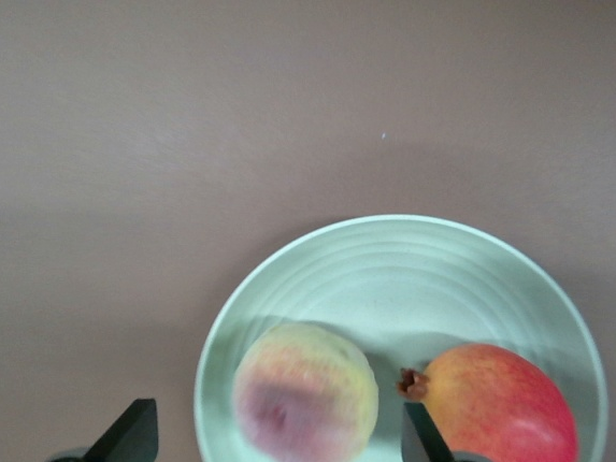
Measure how far the green plate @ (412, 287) is from the gripper's fingertips. Answer in a sentence. The gap from the gripper tips to the green plate is around 11.5 centimeters.
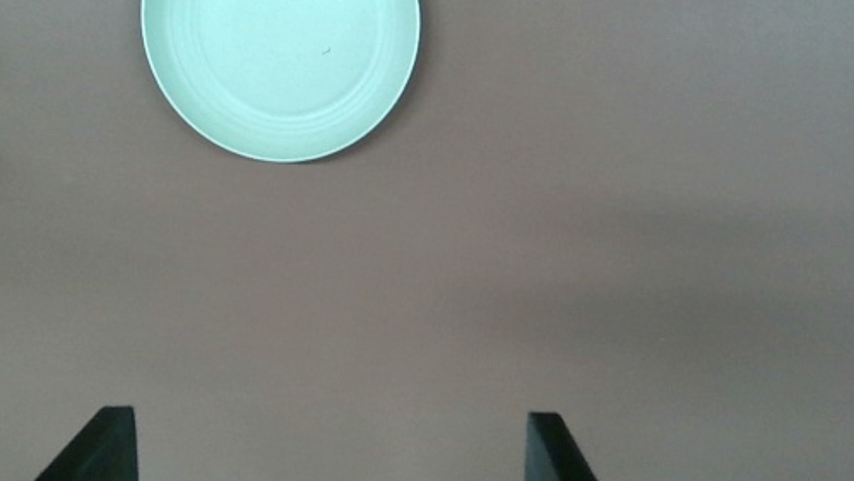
Measure how far the green plate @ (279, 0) is from the gripper's fingertips. Answer in a sentence. The gap from the gripper tips to the green plate is around 44.6 centimeters.
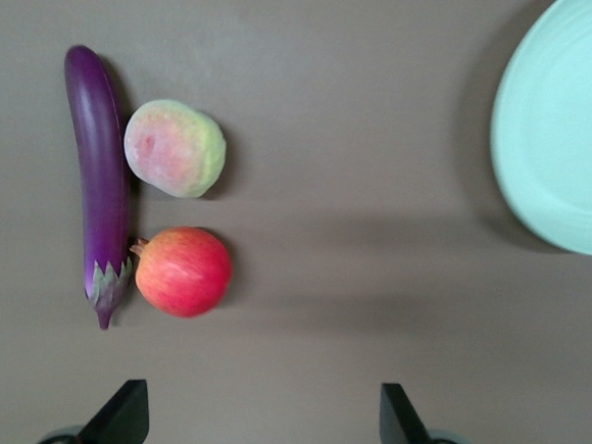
Measure how far the green plate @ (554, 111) is from the gripper's fingertips. Answer in a sentence. The gap from the gripper tips to the green plate is around 32.6 centimeters.
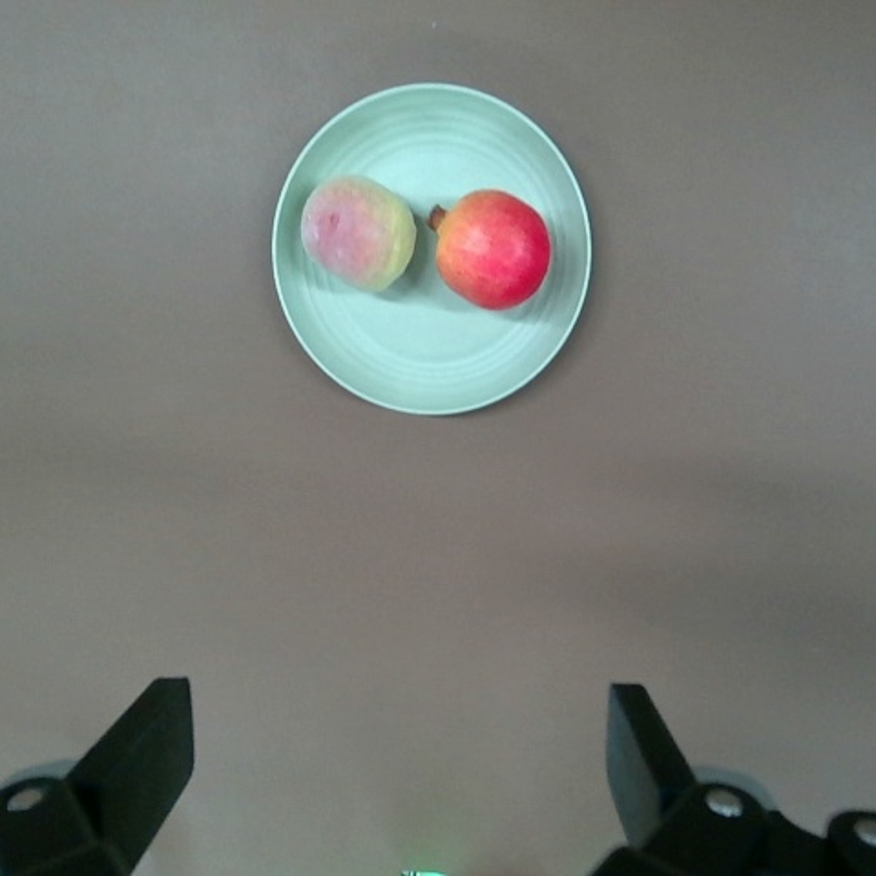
Measure how far the green plate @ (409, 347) is from the gripper's fingertips. Answer in a sentence. The gap from the gripper tips to the green plate is around 39.6 centimeters.
